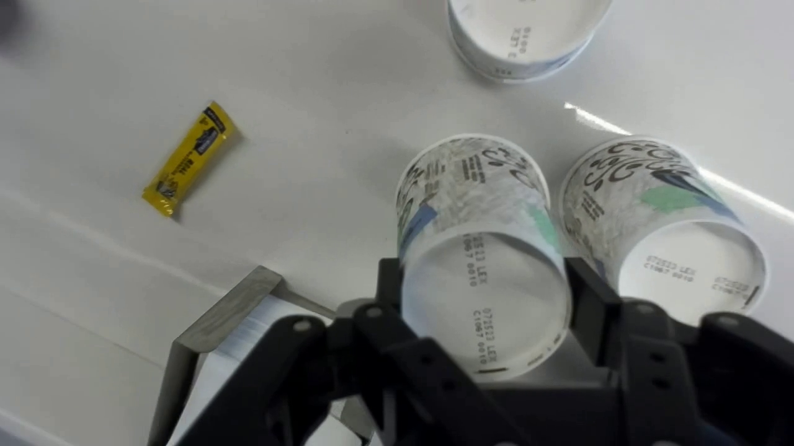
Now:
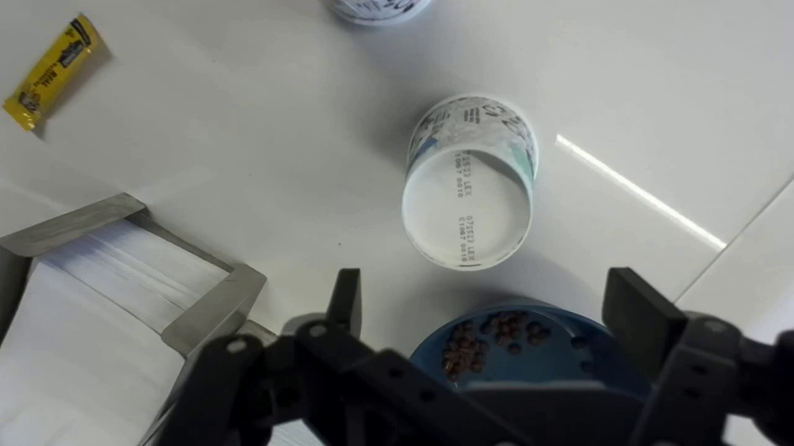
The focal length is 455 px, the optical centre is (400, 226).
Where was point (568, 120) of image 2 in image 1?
[738, 152]
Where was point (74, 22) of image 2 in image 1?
[207, 110]
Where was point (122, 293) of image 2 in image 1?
hidden
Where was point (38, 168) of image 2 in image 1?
[175, 250]
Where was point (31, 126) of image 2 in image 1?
[169, 212]
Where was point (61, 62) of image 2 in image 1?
[196, 149]
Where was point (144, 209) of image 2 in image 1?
[281, 280]
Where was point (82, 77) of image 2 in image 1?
[215, 161]
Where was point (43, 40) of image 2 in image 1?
[177, 131]
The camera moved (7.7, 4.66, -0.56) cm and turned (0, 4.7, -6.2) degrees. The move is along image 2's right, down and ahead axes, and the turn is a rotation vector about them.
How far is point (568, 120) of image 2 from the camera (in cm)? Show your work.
In image 1: (738, 152)
Lens distortion: small
With the camera's turn undone = (738, 152) rotated by (0, -4.7, 6.2) degrees = (689, 189)
Shift in x = 689 − 568 = 121 px
Pixels from centre = 689 − 400 = 289 px
Depth = (focal length × move right − pixels from centre × move ahead) ÷ shift = (455 × 7.7 − 289 × (-0.56)) ÷ 121 = (3503.5 − (-161.84)) ÷ 121 = 3665.34 ÷ 121 = 30.3 cm
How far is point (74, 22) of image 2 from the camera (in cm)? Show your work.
In image 1: (207, 110)
Lens distortion: small
With the camera's turn undone = (207, 110) rotated by (0, -4.7, 6.2) degrees = (176, 83)
Shift in x = 176 − 74 = 102 px
Pixels from centre = 176 − 400 = -224 px
Depth = (focal length × move right − pixels from centre × move ahead) ÷ shift = (455 × 7.7 − (-224) × (-0.56)) ÷ 102 = (3503.5 − 125.44) ÷ 102 = 3378.06 ÷ 102 = 33.1 cm
